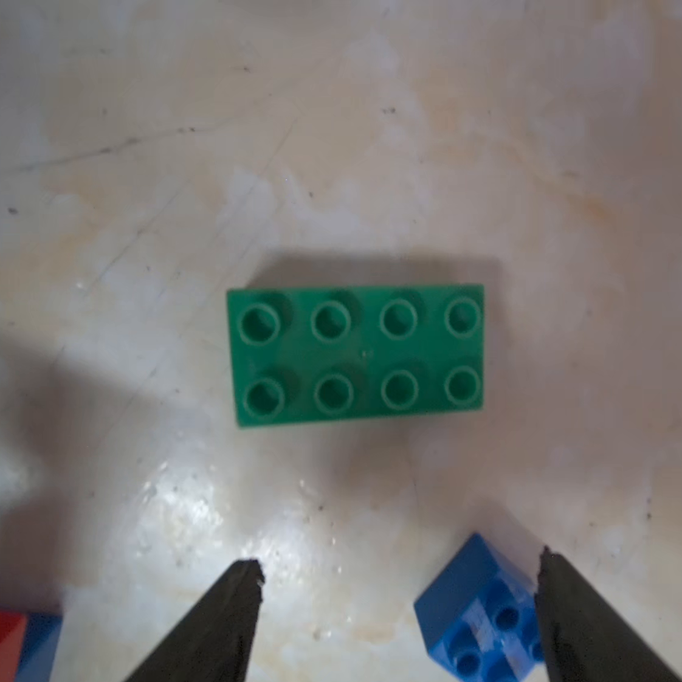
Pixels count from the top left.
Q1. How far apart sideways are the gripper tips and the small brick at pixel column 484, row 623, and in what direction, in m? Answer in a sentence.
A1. Lining my fingers up with the small brick at pixel column 484, row 623 takes a sideways move of 0.026m right.

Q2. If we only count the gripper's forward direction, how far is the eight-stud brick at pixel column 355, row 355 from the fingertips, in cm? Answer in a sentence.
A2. Moving straight along its axis, the tool tip reaches the level of the eight-stud brick at pixel column 355, row 355 after 2.9cm.

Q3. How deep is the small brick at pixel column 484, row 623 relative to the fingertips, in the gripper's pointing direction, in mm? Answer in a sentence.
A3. Ignoring sideways offset, the small brick at pixel column 484, row 623 is ahead of the fingertips along the gripper's pointing direction by 12mm.

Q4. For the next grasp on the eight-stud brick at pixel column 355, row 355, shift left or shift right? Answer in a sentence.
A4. To grasp the eight-stud brick at pixel column 355, row 355, the jaws have to slide left.

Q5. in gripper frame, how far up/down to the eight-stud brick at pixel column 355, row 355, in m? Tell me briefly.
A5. Go 0.043m up.

